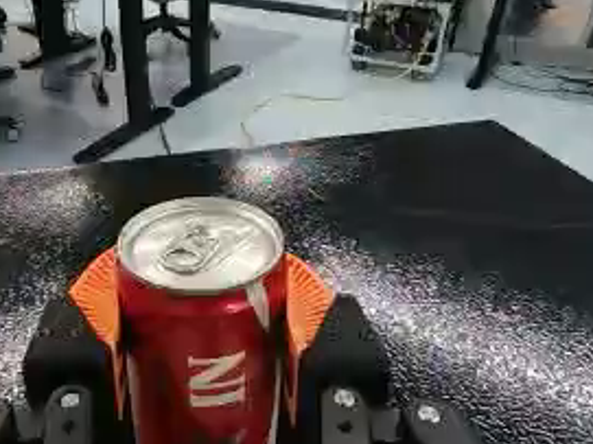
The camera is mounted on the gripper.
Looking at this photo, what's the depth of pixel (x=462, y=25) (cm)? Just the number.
329.6
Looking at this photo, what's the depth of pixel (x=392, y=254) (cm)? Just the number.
35.9
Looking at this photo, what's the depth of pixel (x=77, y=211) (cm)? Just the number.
37.3
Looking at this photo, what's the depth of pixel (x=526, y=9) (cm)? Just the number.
316.8
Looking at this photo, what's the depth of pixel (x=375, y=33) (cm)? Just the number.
302.9
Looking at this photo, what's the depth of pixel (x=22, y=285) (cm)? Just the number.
30.5
